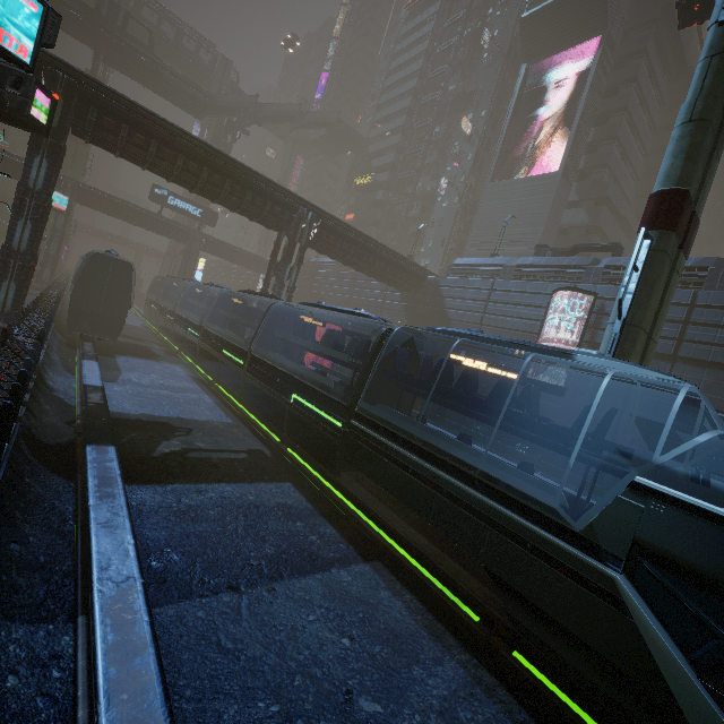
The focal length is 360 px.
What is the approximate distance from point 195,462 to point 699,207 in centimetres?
1667

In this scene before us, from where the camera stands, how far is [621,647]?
5230mm

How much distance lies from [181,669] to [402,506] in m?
7.68

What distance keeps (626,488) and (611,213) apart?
4483cm

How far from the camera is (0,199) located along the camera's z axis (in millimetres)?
74125

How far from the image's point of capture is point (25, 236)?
17.3 metres

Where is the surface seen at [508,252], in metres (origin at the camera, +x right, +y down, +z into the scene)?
(16.29, -12.14, 40.25)

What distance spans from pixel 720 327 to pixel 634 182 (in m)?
34.2

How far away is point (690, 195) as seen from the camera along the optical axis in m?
9.32

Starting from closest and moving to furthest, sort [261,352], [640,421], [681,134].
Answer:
1. [681,134]
2. [261,352]
3. [640,421]

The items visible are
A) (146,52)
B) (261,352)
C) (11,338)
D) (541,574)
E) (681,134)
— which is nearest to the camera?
(541,574)

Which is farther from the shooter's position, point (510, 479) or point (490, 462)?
point (490, 462)

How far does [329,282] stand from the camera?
45875mm

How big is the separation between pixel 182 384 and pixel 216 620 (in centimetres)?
1698

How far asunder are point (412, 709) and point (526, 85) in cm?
5930

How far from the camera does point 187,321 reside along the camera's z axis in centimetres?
2656

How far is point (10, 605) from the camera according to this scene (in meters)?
4.88

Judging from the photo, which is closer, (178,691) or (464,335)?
(178,691)

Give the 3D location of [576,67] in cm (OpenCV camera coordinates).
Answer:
(3377, -4643, 5703)

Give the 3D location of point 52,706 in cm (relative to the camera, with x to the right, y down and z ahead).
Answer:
(-358, 398, 419)

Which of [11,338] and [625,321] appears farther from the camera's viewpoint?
[11,338]

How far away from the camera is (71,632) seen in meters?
5.13

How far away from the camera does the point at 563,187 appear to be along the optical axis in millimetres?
38469
